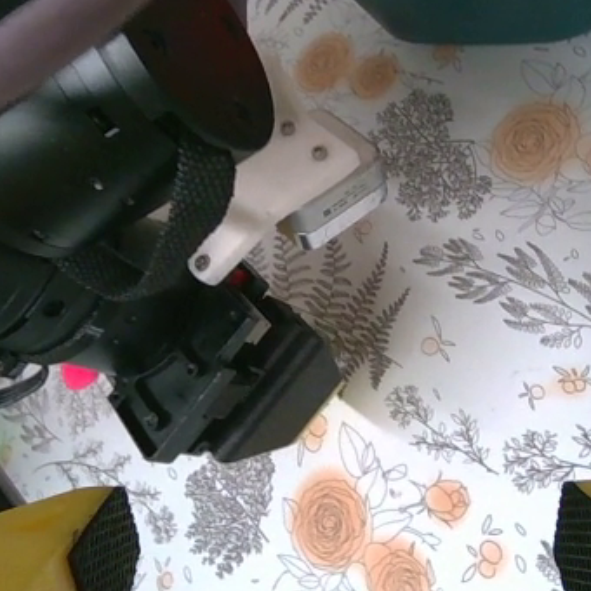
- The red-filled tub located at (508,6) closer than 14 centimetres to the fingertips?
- no
